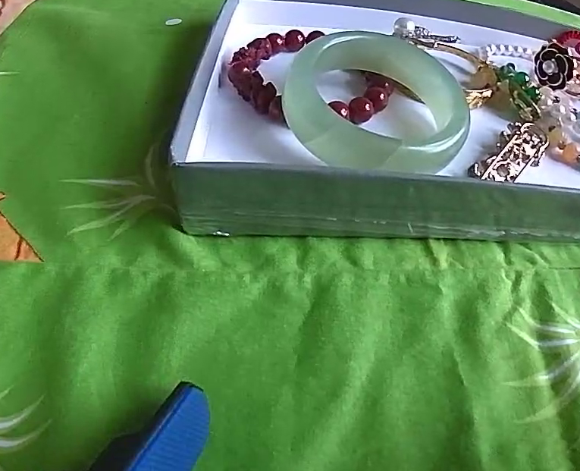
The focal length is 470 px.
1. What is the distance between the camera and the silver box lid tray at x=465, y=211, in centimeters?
15
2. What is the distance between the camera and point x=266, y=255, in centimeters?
15
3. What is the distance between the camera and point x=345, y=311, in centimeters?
14
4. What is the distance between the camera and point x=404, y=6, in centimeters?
25
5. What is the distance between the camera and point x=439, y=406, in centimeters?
12
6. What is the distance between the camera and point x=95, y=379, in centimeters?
12
